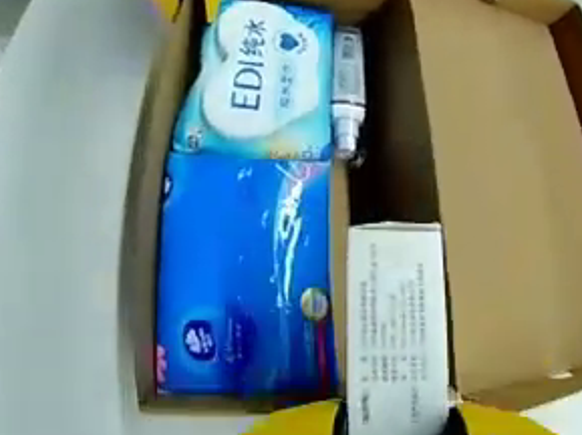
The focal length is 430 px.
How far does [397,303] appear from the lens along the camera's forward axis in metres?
0.11

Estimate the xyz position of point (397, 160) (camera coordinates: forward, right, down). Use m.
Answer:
(0.265, 0.068, -0.037)

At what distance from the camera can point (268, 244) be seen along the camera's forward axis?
227mm

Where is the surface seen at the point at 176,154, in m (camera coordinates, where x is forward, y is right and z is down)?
(0.239, -0.068, -0.036)

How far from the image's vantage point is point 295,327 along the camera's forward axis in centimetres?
21.5

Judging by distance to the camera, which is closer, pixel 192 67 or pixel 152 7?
pixel 192 67

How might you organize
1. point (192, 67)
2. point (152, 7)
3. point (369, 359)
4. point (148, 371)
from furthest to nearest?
point (152, 7)
point (192, 67)
point (148, 371)
point (369, 359)

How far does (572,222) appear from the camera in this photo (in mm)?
239

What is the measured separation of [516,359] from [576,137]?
7.20 inches

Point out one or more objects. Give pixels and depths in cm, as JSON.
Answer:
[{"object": "open cardboard shoe box", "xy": [496, 184], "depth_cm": 23.1}, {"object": "small bottle", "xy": [347, 97], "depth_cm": 29.9}, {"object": "white printed carton", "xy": [397, 389], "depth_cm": 10.2}, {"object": "blue soft pack", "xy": [246, 268], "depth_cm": 22.1}, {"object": "round white table", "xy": [49, 228], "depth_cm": 27.0}]

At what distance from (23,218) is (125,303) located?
104mm

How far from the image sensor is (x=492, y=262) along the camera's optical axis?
0.21m

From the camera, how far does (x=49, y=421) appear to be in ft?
0.75

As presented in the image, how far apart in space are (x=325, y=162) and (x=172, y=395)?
0.16m

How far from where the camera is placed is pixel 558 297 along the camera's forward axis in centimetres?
21.8

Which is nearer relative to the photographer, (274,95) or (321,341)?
(321,341)

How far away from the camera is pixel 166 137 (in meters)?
0.24

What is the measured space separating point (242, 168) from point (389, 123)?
0.353ft
